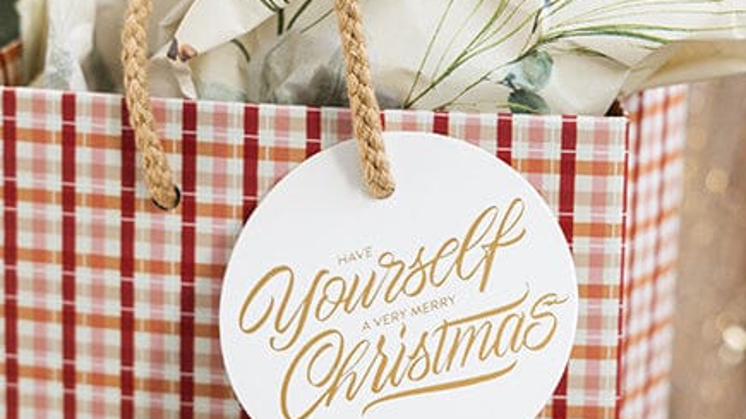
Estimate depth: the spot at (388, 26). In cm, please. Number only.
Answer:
50.9
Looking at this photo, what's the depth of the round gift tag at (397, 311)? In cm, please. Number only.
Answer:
49.7
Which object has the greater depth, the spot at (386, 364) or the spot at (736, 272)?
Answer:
spot at (736, 272)
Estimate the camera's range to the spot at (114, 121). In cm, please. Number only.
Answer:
50.2
